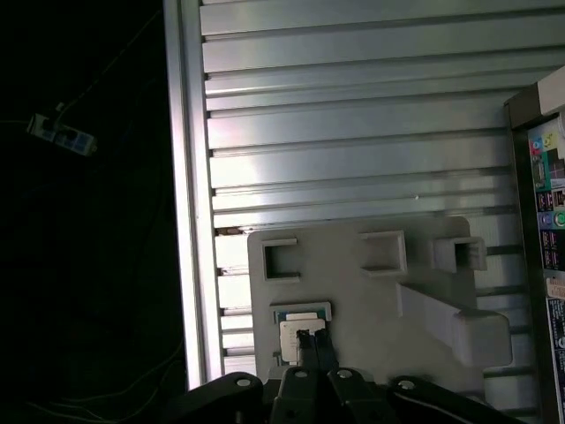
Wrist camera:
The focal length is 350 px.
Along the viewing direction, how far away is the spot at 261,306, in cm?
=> approx. 33.9 centimetres
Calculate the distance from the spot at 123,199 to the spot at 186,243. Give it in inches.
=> approx. 36.4 inches
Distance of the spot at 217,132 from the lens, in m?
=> approx. 0.353 metres
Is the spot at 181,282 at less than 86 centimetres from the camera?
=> yes
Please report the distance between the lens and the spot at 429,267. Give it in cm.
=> approx. 33.8 centimetres
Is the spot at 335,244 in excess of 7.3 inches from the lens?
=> yes
